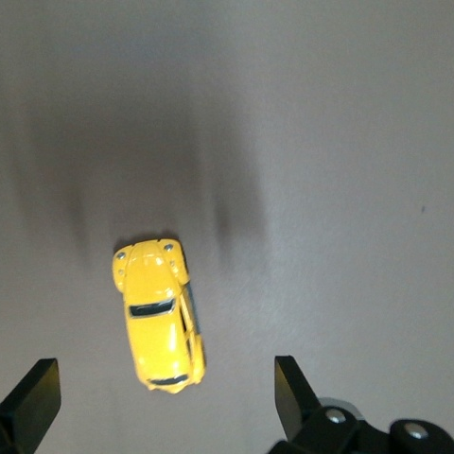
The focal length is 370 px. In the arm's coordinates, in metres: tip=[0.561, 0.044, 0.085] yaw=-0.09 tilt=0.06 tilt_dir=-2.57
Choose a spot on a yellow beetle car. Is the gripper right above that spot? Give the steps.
Yellow beetle car: at (157, 316)
Spot straight below the gripper: (177, 318)
Error right in the picture: about -0.011 m
Error up in the picture: about 0.002 m
Picture right, in the arm's axes = (cos(yaw), sin(yaw)) = (cos(-0.09), sin(-0.09)) = (0.996, -0.090)
Picture up, in the arm's axes = (-sin(yaw), cos(yaw)) = (0.090, 0.996)
Move = error right * picture right + error up * picture up = -0.011 * (0.996, -0.090) + 0.002 * (0.090, 0.996) = (-0.011, 0.003) m
New position = tip + move = (0.561, 0.044) + (-0.011, 0.003) = (0.550, 0.047) m
Length of the move = sqrt((-0.011)^2 + 0.003^2) = 0.011 m
Lined up (within 0.02 m)? 0.011 < 0.02, so yes
